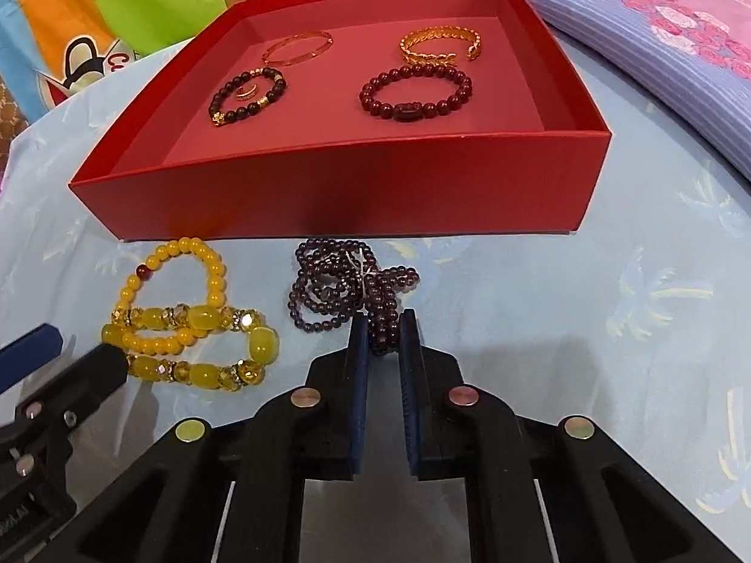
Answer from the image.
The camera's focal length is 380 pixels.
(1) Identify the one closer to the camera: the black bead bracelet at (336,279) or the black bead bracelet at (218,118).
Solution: The black bead bracelet at (336,279).
